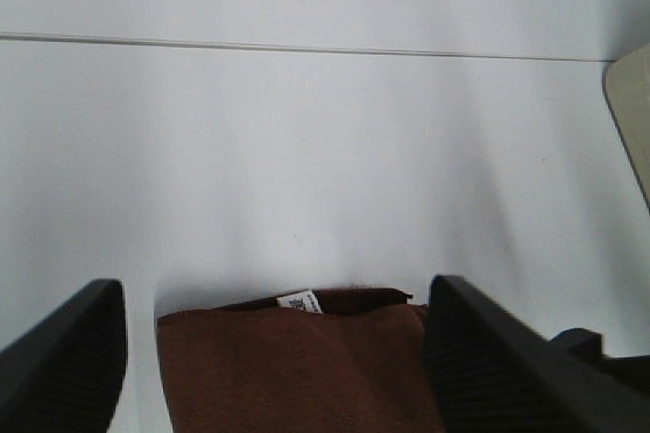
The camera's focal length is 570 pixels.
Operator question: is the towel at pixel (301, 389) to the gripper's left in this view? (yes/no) No
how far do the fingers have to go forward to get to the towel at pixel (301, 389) The approach depth from the fingertips to the towel at pixel (301, 389) is about 139 millimetres.
